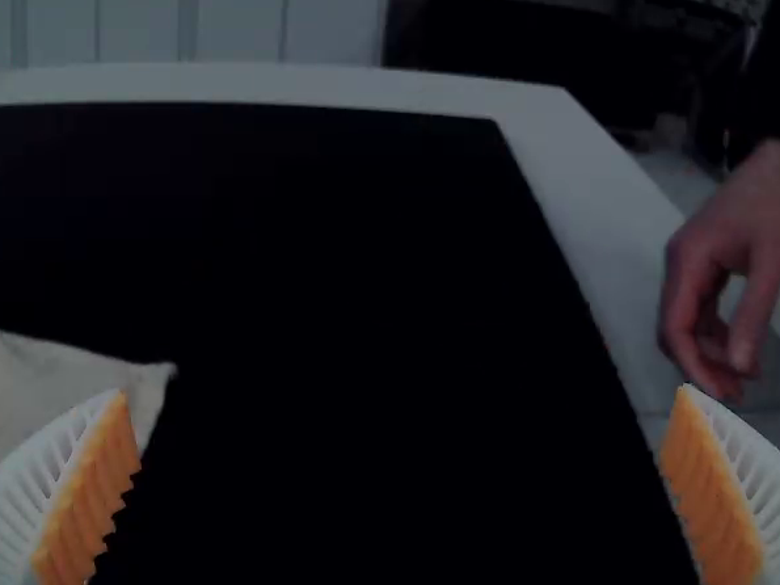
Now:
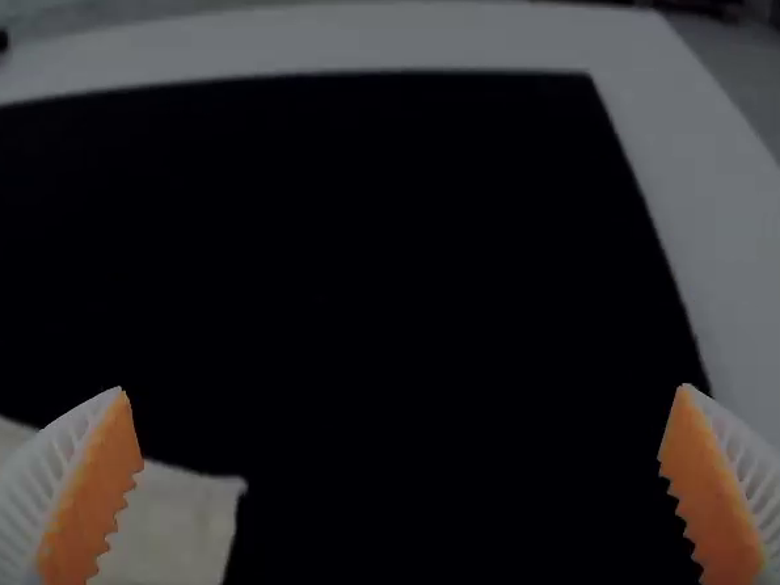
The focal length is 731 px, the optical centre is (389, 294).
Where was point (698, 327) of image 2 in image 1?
[595, 289]
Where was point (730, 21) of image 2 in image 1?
[641, 149]
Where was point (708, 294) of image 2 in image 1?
[604, 269]
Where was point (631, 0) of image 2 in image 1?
hidden
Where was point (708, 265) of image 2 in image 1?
[603, 252]
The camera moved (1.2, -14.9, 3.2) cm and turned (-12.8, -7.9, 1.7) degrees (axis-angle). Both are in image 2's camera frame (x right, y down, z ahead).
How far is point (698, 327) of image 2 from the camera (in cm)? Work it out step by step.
Match in image 1: (595, 289)
Lens distortion: too large to triangulate
Estimated depth ≈ 46.6 cm
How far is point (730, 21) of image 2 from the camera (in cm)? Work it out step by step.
Match in image 1: (641, 149)
Lens distortion: too large to triangulate
Estimated depth ≈ 279.7 cm
